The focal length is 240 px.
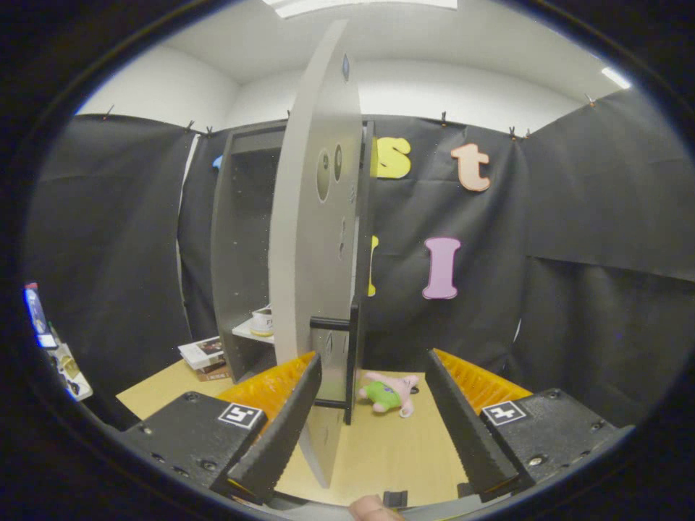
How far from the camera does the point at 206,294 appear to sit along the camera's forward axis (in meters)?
1.108

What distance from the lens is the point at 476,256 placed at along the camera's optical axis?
944mm

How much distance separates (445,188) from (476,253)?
361 mm

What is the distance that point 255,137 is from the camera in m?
0.519

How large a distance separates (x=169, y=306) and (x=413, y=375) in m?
1.284

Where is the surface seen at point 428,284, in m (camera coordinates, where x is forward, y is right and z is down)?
(0.998, 0.354, 0.121)

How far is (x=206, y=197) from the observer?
3.486 feet

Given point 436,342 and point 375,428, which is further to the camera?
point 436,342

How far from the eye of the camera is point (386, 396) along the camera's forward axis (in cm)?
62.4

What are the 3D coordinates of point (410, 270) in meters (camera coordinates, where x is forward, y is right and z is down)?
(1.011, 0.276, 0.052)

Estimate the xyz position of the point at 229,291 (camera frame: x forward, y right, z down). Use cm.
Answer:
(60.2, -33.3, 9.4)

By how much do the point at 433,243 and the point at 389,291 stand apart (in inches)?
12.18

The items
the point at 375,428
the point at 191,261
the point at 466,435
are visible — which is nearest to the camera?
the point at 466,435

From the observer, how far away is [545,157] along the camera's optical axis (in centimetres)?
68.4

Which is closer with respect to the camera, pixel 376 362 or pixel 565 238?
pixel 565 238

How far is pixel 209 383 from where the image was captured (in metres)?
0.686

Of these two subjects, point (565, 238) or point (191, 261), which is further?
point (191, 261)

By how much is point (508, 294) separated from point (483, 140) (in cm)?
87.5

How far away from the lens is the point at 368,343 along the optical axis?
1066 mm

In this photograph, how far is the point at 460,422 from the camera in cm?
7.4

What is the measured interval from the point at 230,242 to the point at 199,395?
0.599 metres

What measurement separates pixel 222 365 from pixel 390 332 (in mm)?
763

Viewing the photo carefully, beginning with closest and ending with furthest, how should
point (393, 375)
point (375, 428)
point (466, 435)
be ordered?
point (466, 435), point (375, 428), point (393, 375)
